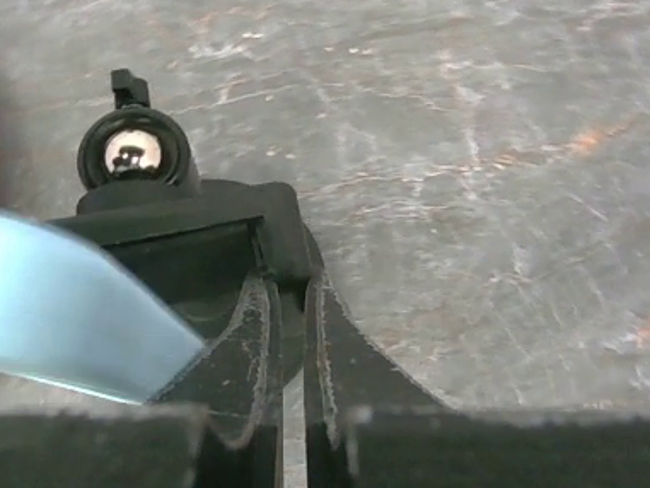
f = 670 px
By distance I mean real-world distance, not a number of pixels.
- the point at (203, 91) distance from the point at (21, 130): 100 millimeters
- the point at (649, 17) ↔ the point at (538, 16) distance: 65 millimeters
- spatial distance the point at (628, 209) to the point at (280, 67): 199 millimeters
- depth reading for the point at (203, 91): 359 millimeters
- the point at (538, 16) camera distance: 379 millimeters
